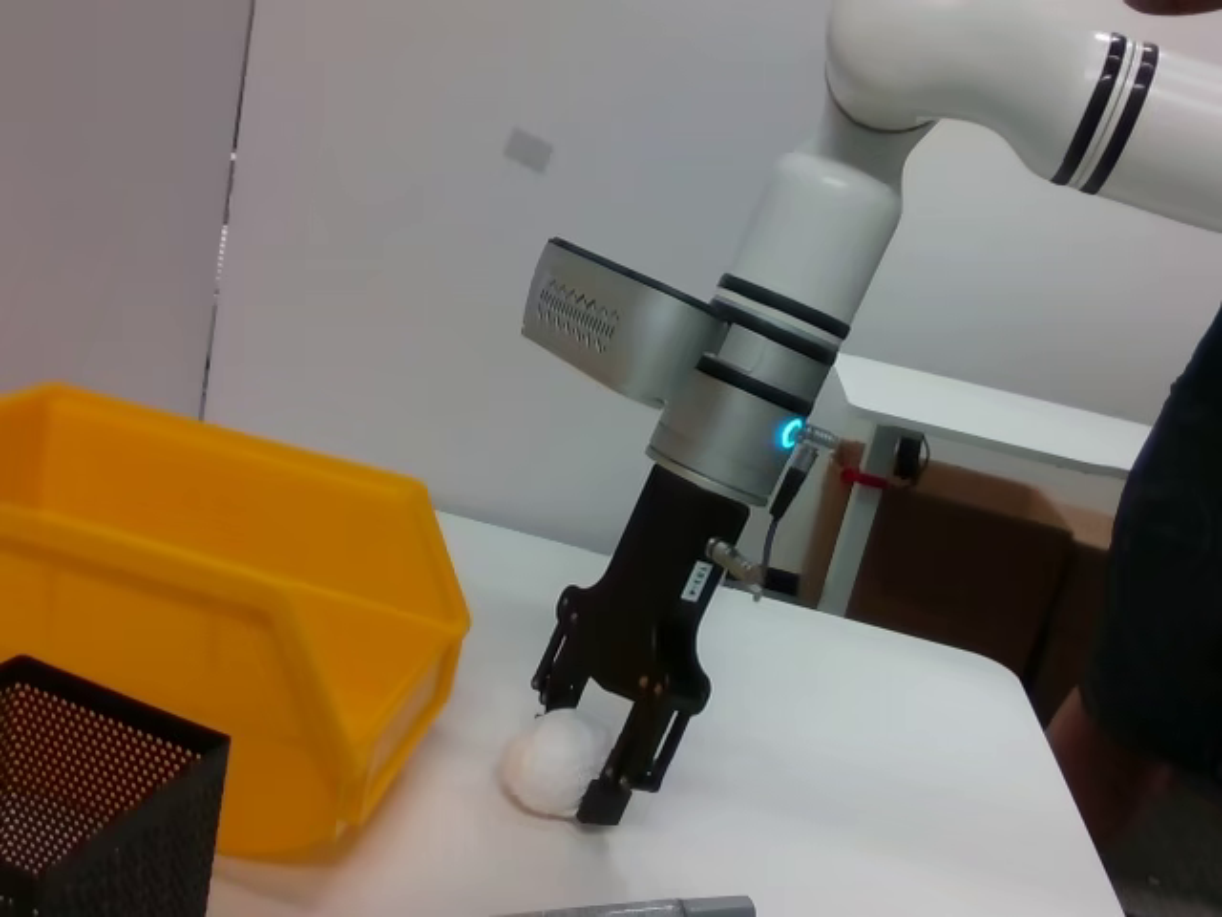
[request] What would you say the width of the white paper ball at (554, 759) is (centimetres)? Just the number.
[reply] 3.8
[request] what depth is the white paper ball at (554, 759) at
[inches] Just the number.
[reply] 19.6
